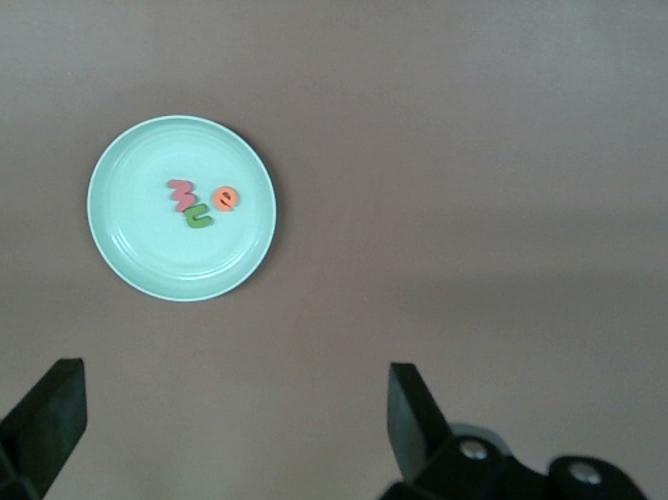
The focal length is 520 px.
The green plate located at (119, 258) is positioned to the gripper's left.
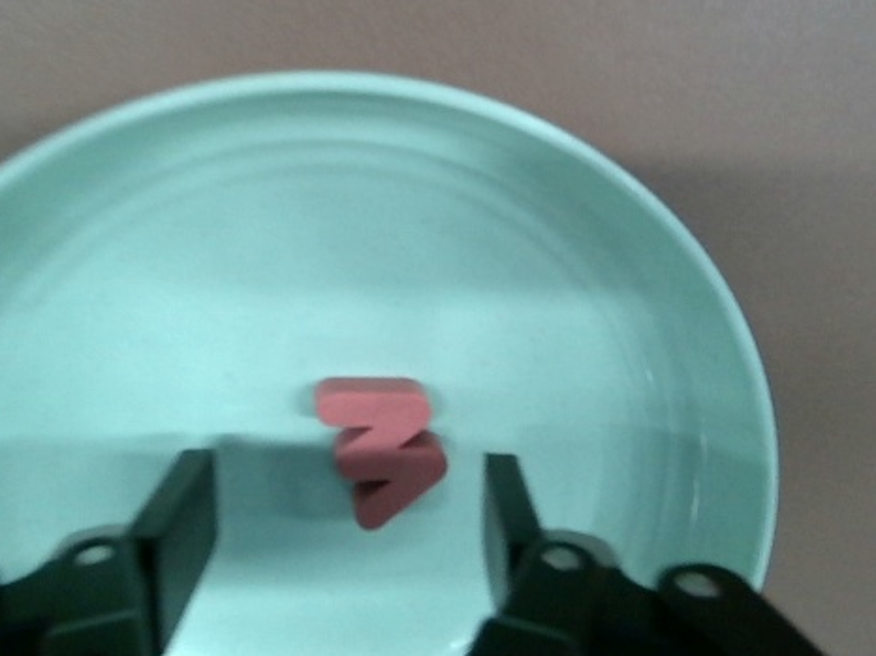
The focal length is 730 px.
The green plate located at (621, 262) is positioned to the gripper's right.
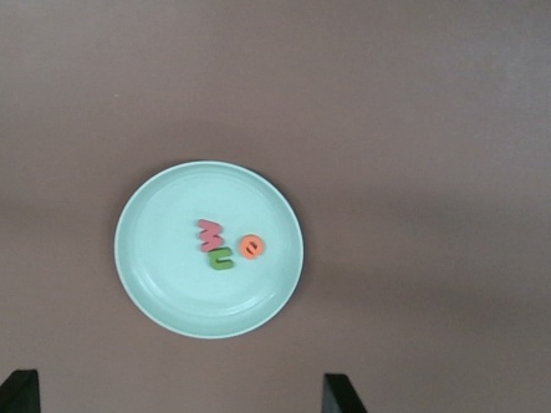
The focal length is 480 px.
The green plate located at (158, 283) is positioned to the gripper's left.
